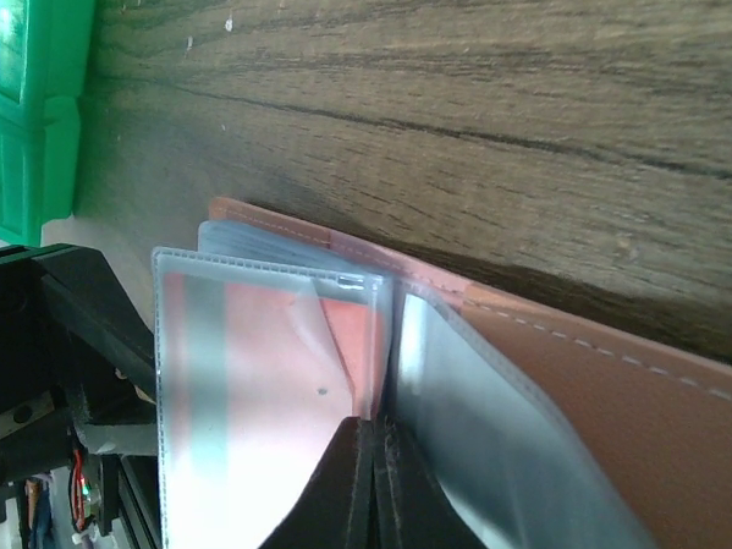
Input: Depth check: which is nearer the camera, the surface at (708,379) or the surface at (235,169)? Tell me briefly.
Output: The surface at (708,379) is nearer.
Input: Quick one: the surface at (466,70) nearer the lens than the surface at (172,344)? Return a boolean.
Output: True
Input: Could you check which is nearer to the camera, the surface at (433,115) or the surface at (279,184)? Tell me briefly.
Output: Closer: the surface at (433,115)
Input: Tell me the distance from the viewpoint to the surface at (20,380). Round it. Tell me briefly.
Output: Roughly 15 centimeters from the viewpoint.
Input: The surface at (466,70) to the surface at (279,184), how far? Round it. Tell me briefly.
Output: Roughly 6 centimeters in a straight line.
